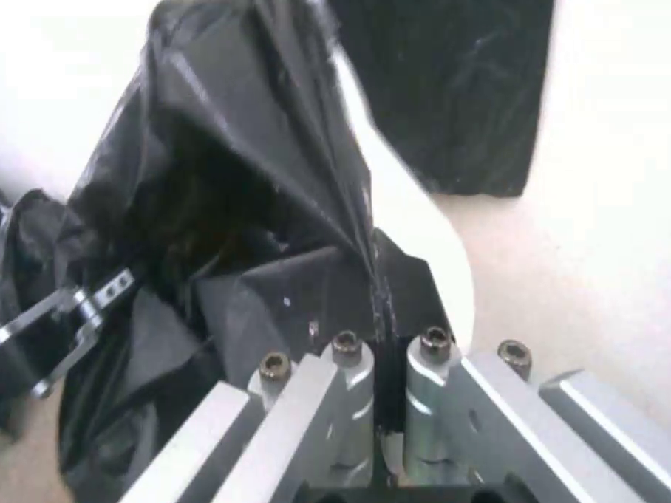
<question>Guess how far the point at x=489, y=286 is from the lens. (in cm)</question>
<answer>About 46 cm from the camera.</answer>
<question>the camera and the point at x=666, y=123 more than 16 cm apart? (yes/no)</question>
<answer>yes</answer>
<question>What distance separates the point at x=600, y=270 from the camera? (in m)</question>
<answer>Roughly 0.39 m.</answer>
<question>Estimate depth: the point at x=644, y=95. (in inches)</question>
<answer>11 in, roughly.</answer>
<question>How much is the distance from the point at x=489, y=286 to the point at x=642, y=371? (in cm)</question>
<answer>Somewhere around 19 cm.</answer>
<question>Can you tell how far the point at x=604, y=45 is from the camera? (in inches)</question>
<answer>Roughly 11 in from the viewpoint.</answer>
